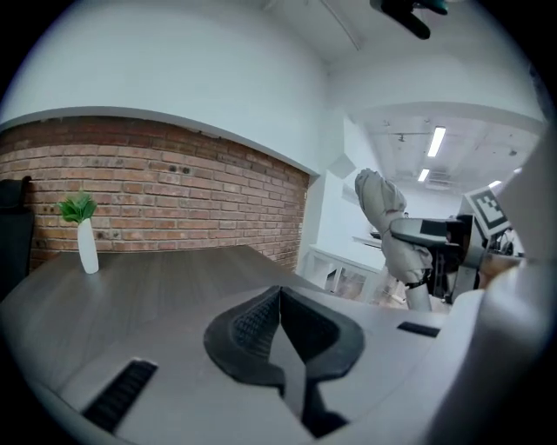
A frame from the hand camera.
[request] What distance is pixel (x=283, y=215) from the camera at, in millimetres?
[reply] Approximately 1158 millimetres.
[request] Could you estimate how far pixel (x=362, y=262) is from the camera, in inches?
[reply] Approximately 32.4 inches.
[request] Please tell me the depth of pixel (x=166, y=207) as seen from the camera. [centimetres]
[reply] Approximately 58.1 centimetres.
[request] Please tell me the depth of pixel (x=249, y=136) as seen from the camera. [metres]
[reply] Approximately 0.682 metres.
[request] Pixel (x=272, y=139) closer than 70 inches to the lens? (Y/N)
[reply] Y.
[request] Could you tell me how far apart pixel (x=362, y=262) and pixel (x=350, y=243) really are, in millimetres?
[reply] Approximately 598 millimetres.
